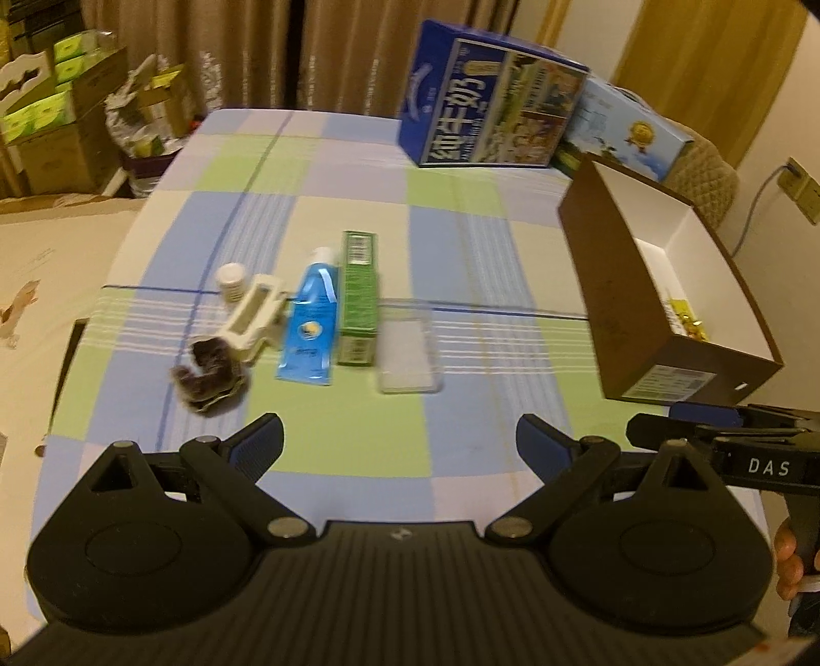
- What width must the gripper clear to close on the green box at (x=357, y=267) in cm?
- In reality, the green box at (x=357, y=267) is 3.2 cm wide.
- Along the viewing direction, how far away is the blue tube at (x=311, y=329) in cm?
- The picture puts the blue tube at (x=311, y=329) at a depth of 34.0 cm.
